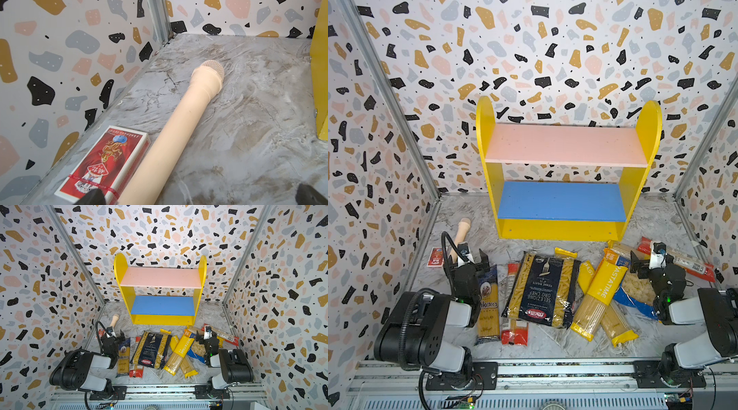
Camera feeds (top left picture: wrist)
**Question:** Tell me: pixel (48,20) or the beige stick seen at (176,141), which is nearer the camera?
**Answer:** The beige stick seen at (176,141)

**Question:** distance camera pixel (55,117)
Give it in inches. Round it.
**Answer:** 13 inches

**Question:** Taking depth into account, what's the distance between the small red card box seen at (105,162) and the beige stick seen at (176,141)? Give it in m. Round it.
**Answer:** 0.08 metres

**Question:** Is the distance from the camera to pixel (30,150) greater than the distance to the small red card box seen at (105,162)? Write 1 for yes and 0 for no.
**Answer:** 1

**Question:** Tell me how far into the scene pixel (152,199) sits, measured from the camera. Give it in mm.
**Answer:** 196 millimetres

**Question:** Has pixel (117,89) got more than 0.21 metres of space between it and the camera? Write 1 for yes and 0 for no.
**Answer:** 1

